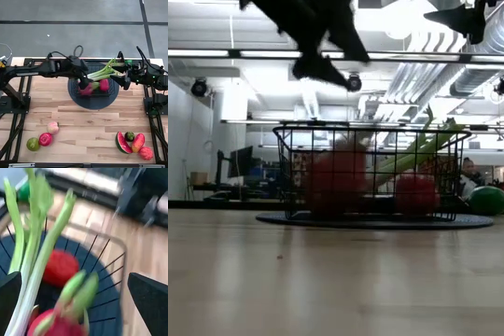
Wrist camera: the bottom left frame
fingertip advance needed to reach the dragon fruit located at x=59, y=319 (inches) = 3
the dragon fruit located at x=59, y=319 left-right relation to gripper = left
gripper-frame up/down to the dragon fruit located at x=59, y=319 (inches; count down as positive) = +5
